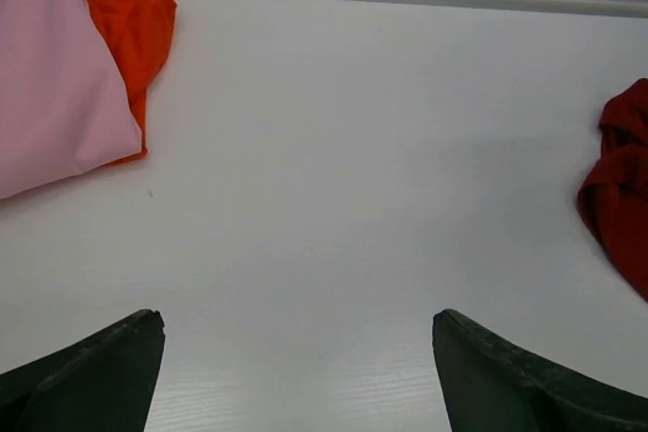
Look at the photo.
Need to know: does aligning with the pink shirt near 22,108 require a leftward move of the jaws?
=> Yes
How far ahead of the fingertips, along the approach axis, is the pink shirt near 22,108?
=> 23.9 centimetres
